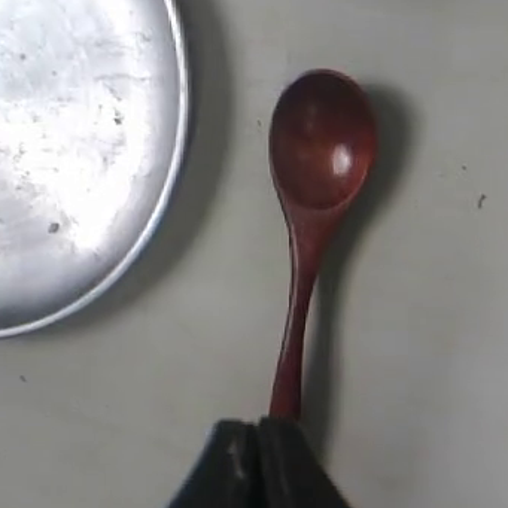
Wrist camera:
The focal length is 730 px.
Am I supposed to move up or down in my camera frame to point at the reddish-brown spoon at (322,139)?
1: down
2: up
2
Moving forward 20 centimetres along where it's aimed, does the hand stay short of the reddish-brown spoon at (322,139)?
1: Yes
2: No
2
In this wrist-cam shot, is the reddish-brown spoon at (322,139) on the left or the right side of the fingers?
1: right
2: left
1
